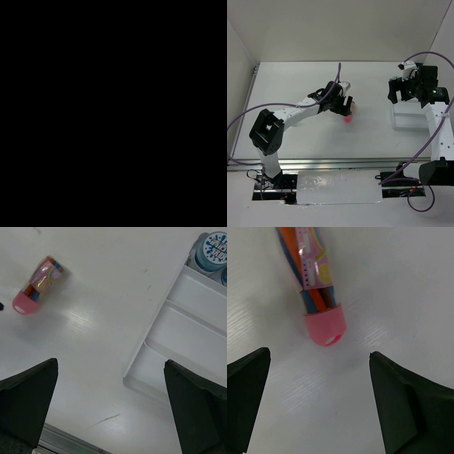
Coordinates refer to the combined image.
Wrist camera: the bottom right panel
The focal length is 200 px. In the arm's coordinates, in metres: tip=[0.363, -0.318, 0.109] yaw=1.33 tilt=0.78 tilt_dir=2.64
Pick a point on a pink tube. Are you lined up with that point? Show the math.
Pink tube: at (311, 277)
Going straight down, the gripper lands at: (302, 335)
Gap right in the image ≈ 0.003 m
Gap up in the image ≈ 0.062 m
Image right, in the arm's axes = (cos(yaw), sin(yaw)) = (cos(1.33), sin(1.33)) = (0.238, 0.971)
Image up, in the arm's axes = (-sin(yaw), cos(yaw)) = (-0.971, 0.238)
Move = gap right × image right + gap up × image up = 0.003 × (0.238, 0.971) + 0.062 × (-0.971, 0.238) = (-0.059, 0.018) m
Target = tip + move = (0.363, -0.318) + (-0.059, 0.018) = (0.304, -0.300) m
Distance to move = √((-0.059)² + 0.018²) = 0.062 m
Lined up (within 0.02 m)? 0.062 ≥ 0.02, so no
